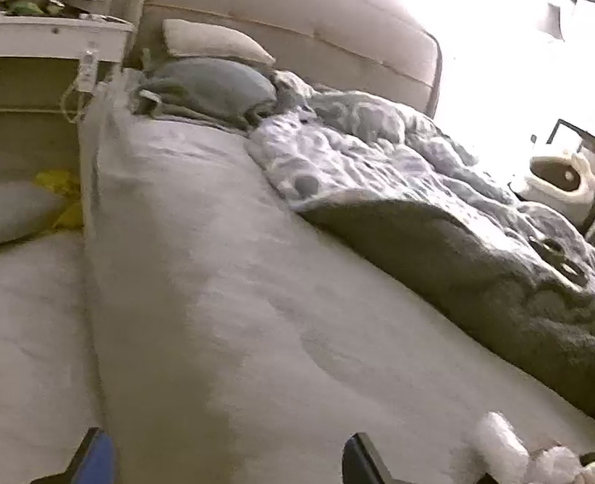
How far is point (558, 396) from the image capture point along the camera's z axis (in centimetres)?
44.3

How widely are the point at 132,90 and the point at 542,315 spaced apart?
3.803 feet

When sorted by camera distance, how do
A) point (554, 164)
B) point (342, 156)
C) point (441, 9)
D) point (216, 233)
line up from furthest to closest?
point (441, 9) → point (554, 164) → point (342, 156) → point (216, 233)

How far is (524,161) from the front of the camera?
2.14 m

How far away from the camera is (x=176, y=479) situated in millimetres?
342

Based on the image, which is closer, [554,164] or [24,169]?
[24,169]

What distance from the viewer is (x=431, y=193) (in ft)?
3.58

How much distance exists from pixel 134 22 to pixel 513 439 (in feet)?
5.33

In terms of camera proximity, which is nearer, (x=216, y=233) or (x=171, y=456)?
(x=171, y=456)

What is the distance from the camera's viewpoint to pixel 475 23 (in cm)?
227.5

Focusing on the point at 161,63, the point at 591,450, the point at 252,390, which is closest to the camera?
the point at 252,390

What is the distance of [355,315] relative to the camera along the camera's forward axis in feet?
1.52

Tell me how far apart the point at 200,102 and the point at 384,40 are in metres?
1.20

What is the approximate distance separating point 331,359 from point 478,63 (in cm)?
252.7

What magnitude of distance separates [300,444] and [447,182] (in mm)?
1230

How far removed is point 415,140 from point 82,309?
53.67 inches

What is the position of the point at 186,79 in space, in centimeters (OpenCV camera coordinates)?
(-28.8, -46.0, 115.5)

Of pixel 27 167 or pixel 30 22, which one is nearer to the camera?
pixel 30 22

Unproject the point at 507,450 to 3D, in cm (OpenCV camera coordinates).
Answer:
(16.5, 14.5, 28.2)

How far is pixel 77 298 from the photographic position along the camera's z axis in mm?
990

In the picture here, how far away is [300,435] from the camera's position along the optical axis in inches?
11.84

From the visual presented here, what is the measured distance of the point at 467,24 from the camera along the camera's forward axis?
225.5 centimetres

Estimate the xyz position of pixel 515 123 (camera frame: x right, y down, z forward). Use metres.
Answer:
(1.239, -0.707, 2.255)
